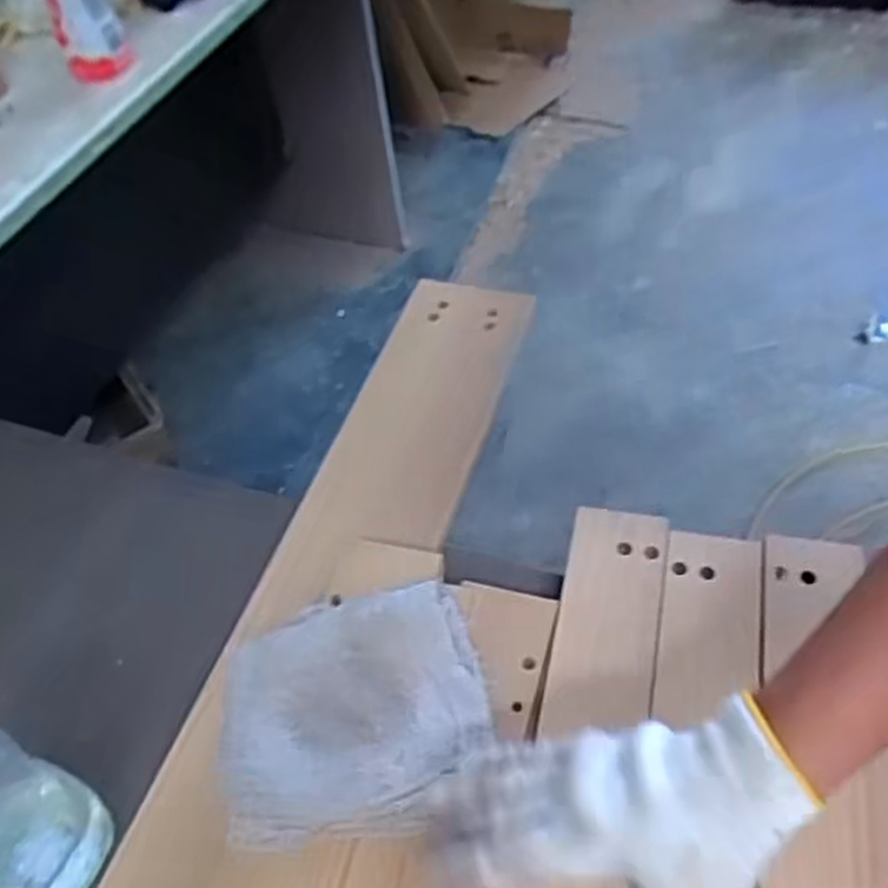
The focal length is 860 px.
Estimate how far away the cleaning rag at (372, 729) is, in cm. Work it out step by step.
Endpoints: (223, 712), (492, 712)
Actual span ≈ 16.8 cm
Span in pixels = 492 − 223 = 269 px
Distance = focal length × actual span ÷ span in pixels = 860 × 16.8 ÷ 269 = 53.7 cm
